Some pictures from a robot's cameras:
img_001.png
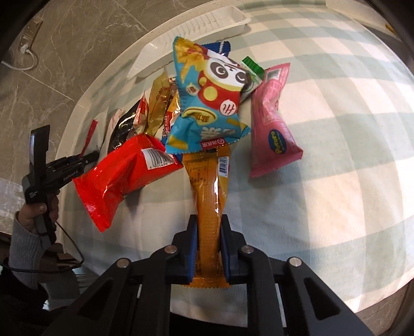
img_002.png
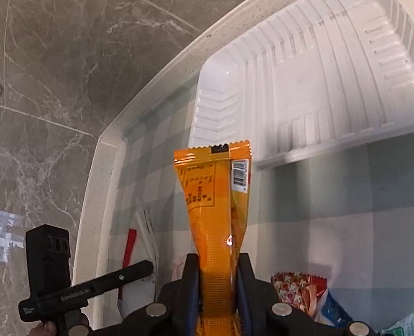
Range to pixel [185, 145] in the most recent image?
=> Approximately 38.0 centimetres
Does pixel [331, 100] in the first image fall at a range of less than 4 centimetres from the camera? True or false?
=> False
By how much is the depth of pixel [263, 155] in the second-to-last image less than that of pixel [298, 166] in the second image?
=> 11.3 centimetres
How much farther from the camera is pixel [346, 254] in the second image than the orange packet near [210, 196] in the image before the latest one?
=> 4.5 centimetres
